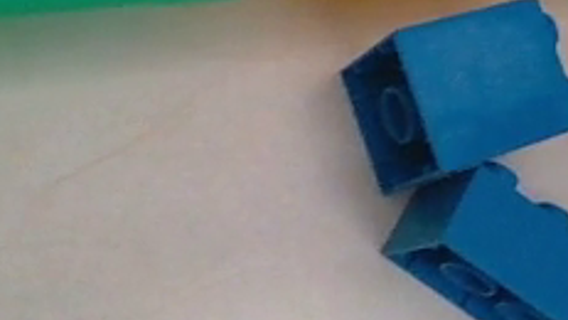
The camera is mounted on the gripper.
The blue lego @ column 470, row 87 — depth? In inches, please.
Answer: 8.1 in.
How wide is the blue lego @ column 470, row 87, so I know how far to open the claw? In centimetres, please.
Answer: 3.2 cm.
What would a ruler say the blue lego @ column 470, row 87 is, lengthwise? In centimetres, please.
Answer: 4.7 cm.
